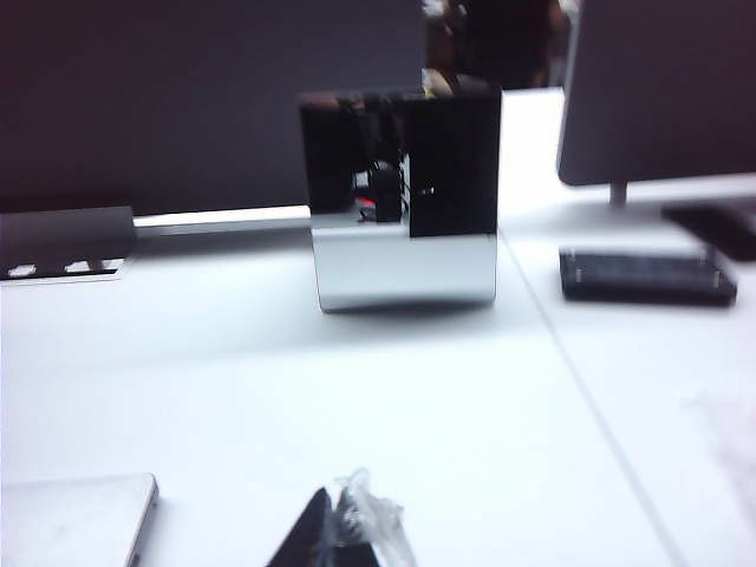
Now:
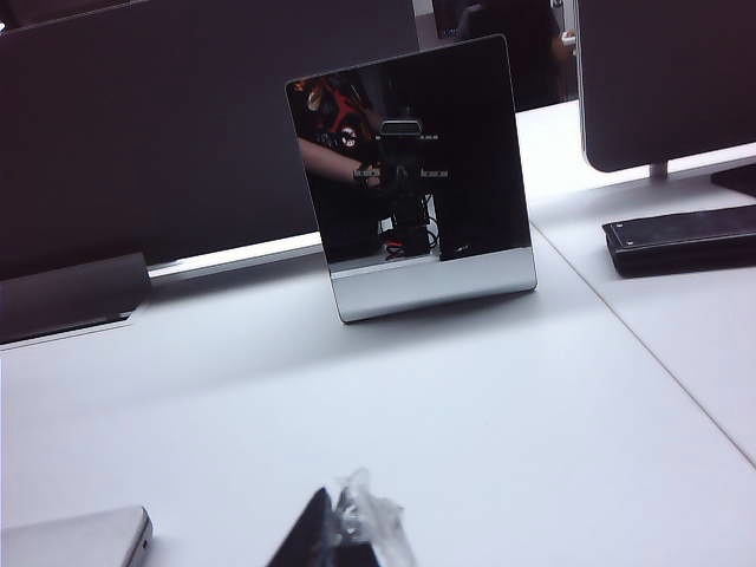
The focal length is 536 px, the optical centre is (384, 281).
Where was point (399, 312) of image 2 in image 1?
[373, 307]
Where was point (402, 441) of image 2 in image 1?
[368, 435]
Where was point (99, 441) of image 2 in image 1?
[100, 400]
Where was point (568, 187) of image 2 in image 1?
[537, 194]
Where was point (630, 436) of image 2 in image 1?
[549, 454]
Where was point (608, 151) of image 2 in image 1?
[580, 170]
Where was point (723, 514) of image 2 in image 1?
[605, 529]
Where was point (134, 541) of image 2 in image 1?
[146, 504]
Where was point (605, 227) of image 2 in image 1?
[560, 254]
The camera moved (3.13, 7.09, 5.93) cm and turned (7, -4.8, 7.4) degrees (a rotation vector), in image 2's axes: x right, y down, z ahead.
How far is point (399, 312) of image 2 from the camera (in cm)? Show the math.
Match in image 1: (373, 307)
Lens distortion: small
Corrected for the turn = (373, 307) rotated by (-7, 4.8, -7.4) degrees = (426, 372)
Parallax in y = 372 - 312 = 60 px
Pixels from centre = 372 - 281 = 91 px
Depth = (focal length * move down - pixels from centre * move ahead) / parallax = (536 * 7.09 - 91 * 5.93) / 60 = (3800.24 - 539.63) / 60 = 3260.61 / 60 = 54.3 cm
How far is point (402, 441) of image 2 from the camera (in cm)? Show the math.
Match in image 1: (368, 435)
Lens distortion: small
Corrected for the turn = (368, 435) rotated by (-7, 4.8, -7.4) degrees = (438, 507)
Parallax in y = 507 - 441 = 66 px
Pixels from centre = 507 - 281 = 226 px
Depth = (focal length * move down - pixels from centre * move ahead) / parallax = (536 * 7.09 - 226 * 5.93) / 66 = (3800.24 - 1340.18) / 66 = 2460.06 / 66 = 37.3 cm
